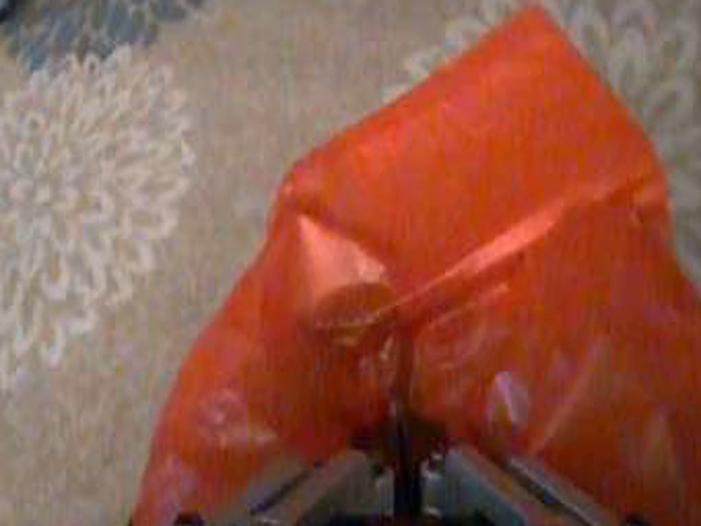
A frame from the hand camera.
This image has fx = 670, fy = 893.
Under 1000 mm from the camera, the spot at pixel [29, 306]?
yes
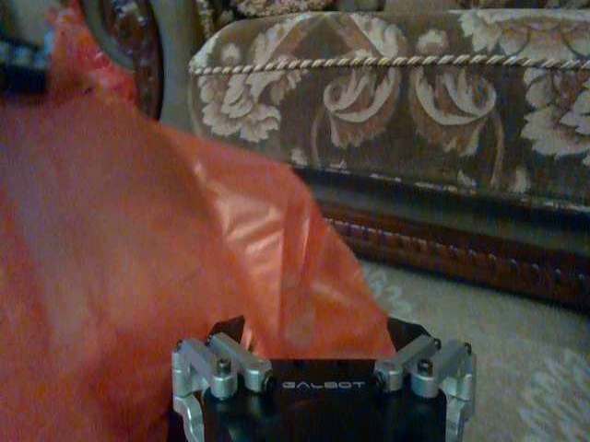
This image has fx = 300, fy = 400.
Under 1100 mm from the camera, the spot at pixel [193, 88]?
yes
